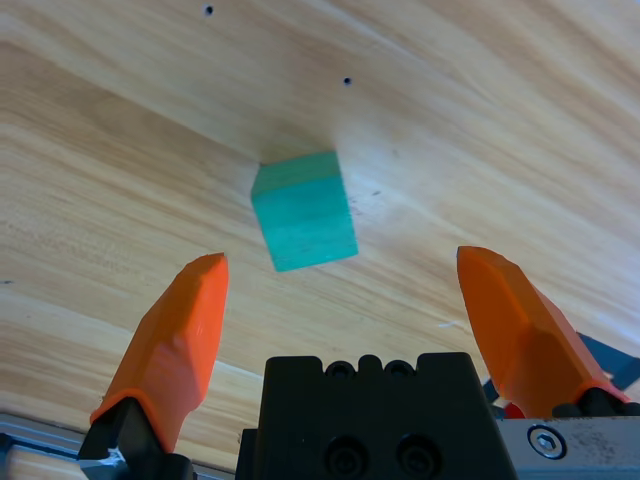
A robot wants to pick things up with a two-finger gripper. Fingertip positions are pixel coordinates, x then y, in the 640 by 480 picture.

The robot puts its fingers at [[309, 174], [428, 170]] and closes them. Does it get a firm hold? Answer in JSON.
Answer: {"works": false, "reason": "finger_hits_object"}

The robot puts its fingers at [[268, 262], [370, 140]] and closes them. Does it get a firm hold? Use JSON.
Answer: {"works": true}

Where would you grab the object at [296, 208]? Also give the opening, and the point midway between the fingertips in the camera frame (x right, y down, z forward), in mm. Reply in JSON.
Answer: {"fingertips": [[247, 215], [367, 186]], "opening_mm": 63, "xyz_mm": [-6, -21, 199]}

